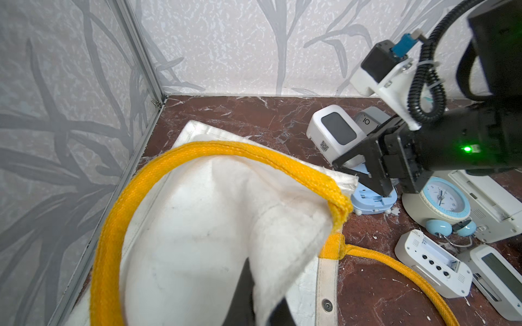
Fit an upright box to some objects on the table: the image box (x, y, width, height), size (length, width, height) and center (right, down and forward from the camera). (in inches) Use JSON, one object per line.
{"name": "white rectangular device", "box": [394, 229, 79, 69], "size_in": [3.8, 2.5, 1.3], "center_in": [10.6, 5.9, 11.8]}

